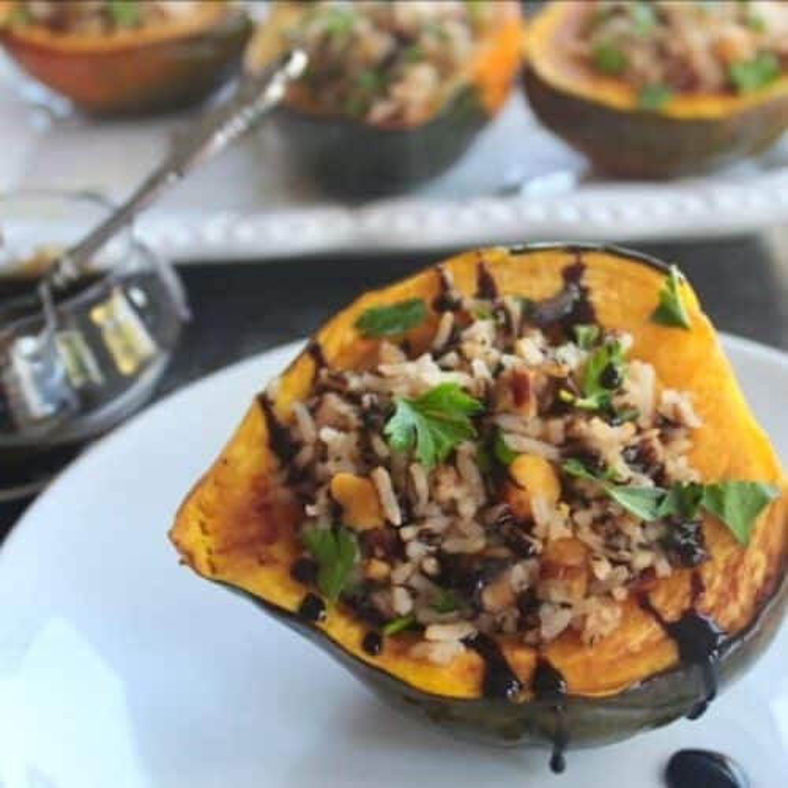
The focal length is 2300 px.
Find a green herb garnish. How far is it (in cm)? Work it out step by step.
Position in the image: (689, 500)
Edge pixels: (564, 472), (761, 509)
Span in pixels = √((761 − 564)² + (509 − 472)²) = 200 px
Real span ≈ 3.8 cm
Depth = focal length × real span ÷ span in pixels = 2300 × 3.8 ÷ 200 = 43.7 cm
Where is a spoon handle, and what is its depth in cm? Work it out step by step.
Position in the image: (189, 153)
Edge pixels: (51, 279), (303, 52)
Span in pixels = √((303 − 51)² + (279 − 52)²) = 339 px
Real span ≈ 9.3 cm
Depth = focal length × real span ÷ span in pixels = 2300 × 9.3 ÷ 339 = 63.1 cm
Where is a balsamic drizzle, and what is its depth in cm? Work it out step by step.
Position in the image: (694, 642)
Edge pixels: (692, 572), (708, 706)
Span in pixels = √((708 − 692)² + (706 − 572)²) = 135 px
Real span ≈ 2.5 cm
Depth = focal length × real span ÷ span in pixels = 2300 × 2.5 ÷ 135 = 42.6 cm
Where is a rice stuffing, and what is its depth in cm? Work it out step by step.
Position in the image: (494, 478)
Edge pixels: (286, 478), (695, 478)
Span in pixels = 695 − 286 = 409 px
Real span ≈ 7.8 cm
Depth = focal length × real span ÷ span in pixels = 2300 × 7.8 ÷ 409 = 43.9 cm
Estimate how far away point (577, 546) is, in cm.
43.4
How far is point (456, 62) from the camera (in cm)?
67.2
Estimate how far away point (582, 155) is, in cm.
68.0
